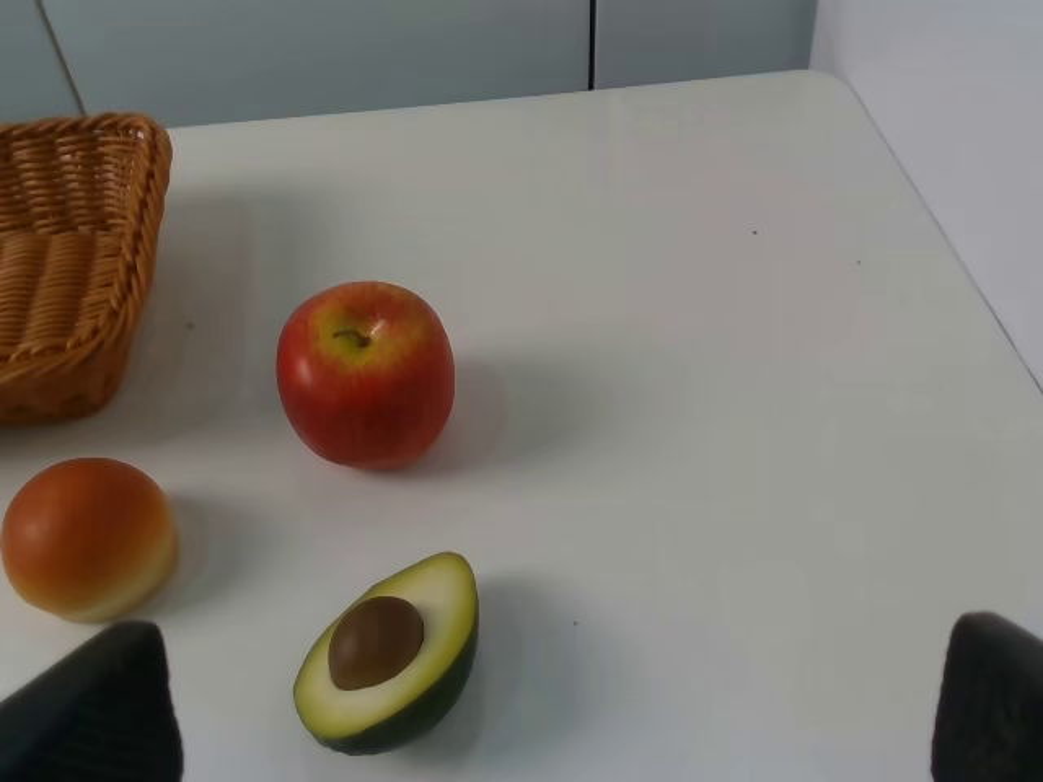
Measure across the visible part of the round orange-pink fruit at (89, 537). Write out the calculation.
Physical size ~ 6.7 cm
Endpoints: (89, 458), (89, 623)
Size in the image = 623 - 458 = 165 px
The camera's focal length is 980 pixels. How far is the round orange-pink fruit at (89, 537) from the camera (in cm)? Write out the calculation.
Distance from the camera = focal length * physical size / size in the image = 980 * 6.7 / 165 = 39.8 cm
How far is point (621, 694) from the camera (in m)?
0.389
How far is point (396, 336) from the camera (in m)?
0.426
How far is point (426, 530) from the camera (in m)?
0.441
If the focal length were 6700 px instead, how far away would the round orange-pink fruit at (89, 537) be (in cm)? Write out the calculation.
Distance from the camera = focal length * physical size / size in the image = 6700 * 6.7 / 165 = 272.1 cm
